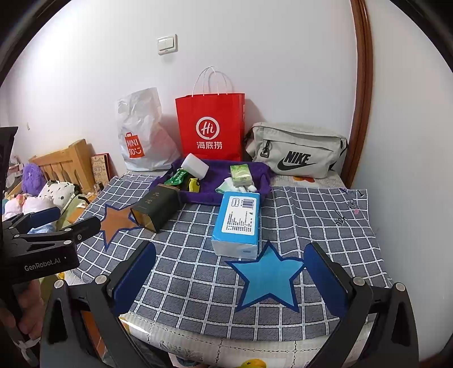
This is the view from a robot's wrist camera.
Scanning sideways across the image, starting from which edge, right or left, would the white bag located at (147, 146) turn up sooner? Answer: left
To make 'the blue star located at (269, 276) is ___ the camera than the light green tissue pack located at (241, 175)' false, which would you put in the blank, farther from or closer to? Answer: farther from
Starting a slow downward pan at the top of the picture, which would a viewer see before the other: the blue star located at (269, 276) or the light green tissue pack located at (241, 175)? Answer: the light green tissue pack
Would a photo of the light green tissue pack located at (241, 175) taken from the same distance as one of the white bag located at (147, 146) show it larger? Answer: no
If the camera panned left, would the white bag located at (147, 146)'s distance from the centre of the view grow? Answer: no
